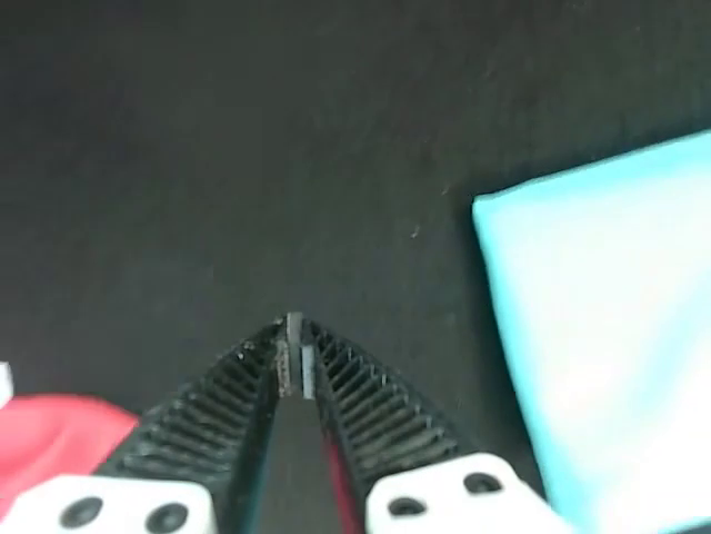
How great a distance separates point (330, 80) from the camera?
205 millimetres

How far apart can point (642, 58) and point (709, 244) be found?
0.08m

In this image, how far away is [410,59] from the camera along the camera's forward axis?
201 millimetres

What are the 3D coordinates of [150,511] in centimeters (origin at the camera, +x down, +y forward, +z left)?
(3.4, 7.0, 2.8)

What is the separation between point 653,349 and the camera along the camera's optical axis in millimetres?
199

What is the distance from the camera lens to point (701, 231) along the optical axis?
19.6cm

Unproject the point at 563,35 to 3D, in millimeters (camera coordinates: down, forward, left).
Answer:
(-88, 195, -81)

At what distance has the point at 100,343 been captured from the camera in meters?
0.23

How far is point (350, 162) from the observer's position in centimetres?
20.8

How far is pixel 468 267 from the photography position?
20.8 cm

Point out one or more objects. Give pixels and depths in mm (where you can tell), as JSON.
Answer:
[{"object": "cyan shirt", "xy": [611, 345], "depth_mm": 201}, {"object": "red shirt", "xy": [56, 434]}]

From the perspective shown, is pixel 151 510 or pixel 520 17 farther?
pixel 520 17

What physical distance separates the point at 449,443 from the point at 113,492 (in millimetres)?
54

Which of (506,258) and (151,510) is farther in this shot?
(506,258)

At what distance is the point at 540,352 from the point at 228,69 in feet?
0.56

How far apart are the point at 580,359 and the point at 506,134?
95 mm

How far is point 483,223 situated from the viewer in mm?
204
